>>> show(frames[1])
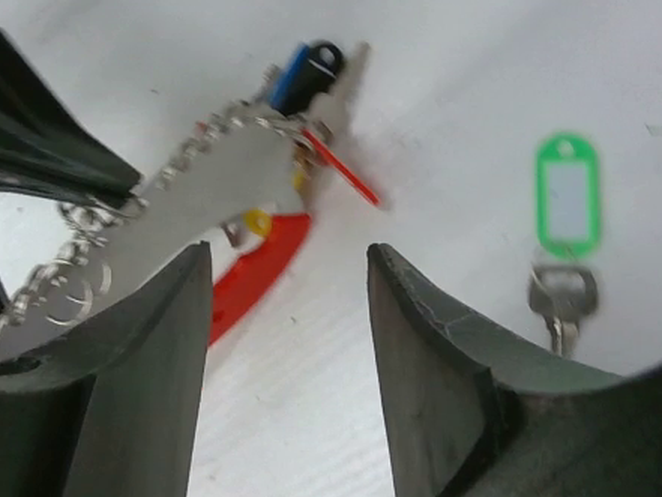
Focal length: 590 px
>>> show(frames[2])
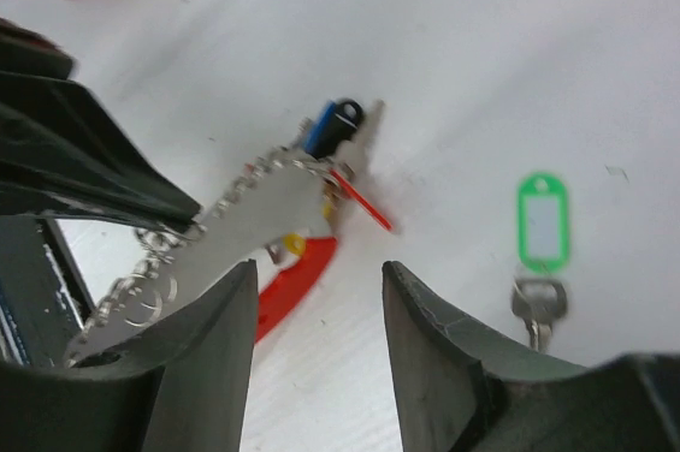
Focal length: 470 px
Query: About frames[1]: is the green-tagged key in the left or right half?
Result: Right
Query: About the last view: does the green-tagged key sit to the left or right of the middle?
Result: Right
